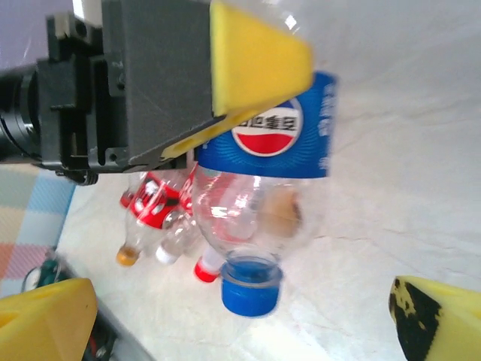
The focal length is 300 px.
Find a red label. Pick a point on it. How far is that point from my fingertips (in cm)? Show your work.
Where the fingertips would meet: at (241, 292), depth ~ 9.3 cm
Red label: at (155, 199), depth ~ 38.7 cm
Forward = object depth - fingertip depth = 38.7 - 9.3 = 29.4 cm
Right of the fingertips ~ -10.8 cm
Down from the fingertips ~ -1.1 cm
Total distance = sqrt(forward**2 + right**2 + down**2) = sqrt(29.4**2 + (-10.8)**2 + (-1.1)**2) = 31.3 cm
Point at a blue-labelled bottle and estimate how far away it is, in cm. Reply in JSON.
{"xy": [259, 197], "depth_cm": 12.3}
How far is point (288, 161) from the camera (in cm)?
11.5
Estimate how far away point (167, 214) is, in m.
0.384
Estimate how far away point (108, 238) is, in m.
0.567
